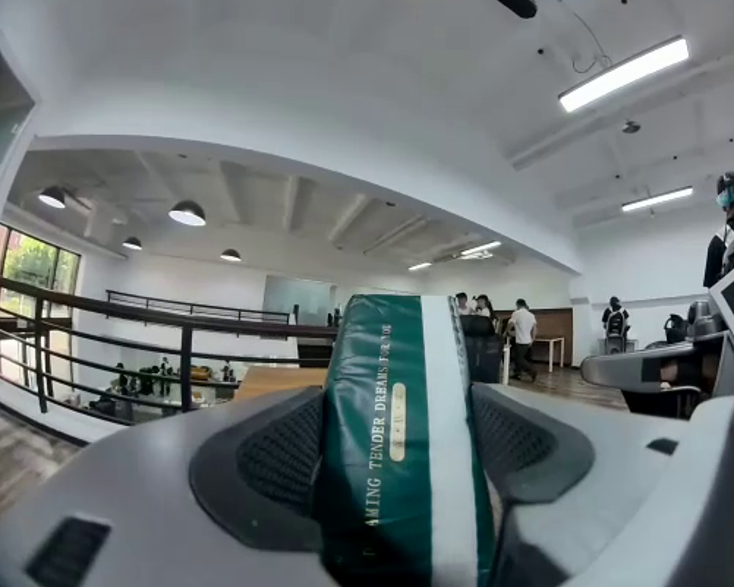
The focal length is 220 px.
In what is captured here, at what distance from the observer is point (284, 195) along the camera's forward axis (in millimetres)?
4863

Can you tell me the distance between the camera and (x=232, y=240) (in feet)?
19.489

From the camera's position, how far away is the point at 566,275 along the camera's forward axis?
12.892 feet

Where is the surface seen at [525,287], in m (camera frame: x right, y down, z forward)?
(4.067, -0.116, 4.848)

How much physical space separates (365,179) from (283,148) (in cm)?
68.1

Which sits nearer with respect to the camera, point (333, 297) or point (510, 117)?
point (510, 117)

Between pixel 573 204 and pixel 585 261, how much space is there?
1.363 meters

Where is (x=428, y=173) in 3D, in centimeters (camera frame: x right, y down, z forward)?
(59.4, -120.9, 197.3)

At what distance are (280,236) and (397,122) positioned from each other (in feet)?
17.776

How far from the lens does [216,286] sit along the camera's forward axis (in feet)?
18.873

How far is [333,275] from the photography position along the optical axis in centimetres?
701.4

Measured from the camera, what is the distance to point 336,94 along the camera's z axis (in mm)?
1660

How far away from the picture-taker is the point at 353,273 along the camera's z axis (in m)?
7.262

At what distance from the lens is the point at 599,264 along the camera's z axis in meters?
3.200

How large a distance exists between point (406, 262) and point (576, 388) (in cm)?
621.5

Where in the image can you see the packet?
[402, 451]

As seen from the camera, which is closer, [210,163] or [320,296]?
[210,163]

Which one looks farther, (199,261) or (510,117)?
(199,261)
